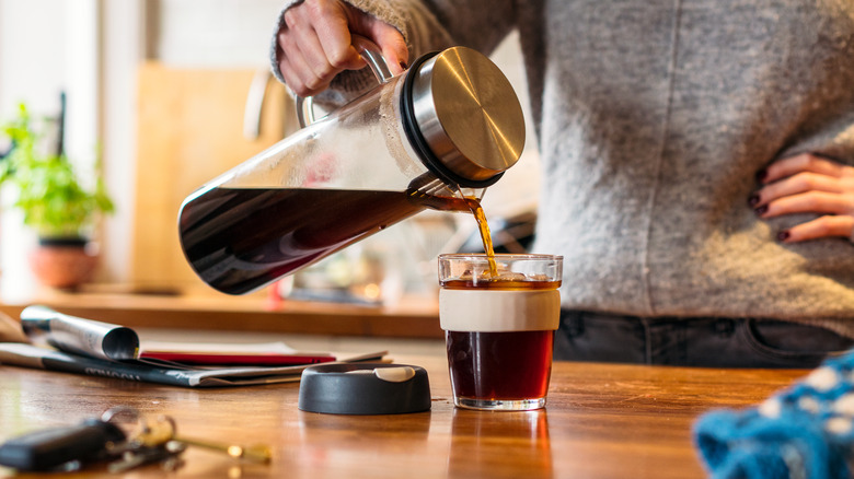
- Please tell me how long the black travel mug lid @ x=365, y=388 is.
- close to 9.0 cm
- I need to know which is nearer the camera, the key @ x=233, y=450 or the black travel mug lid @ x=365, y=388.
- The key is closest.
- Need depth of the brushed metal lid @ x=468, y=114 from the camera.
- Approximately 96.6 cm.
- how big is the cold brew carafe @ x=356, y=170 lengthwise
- Estimated 26.6 cm.
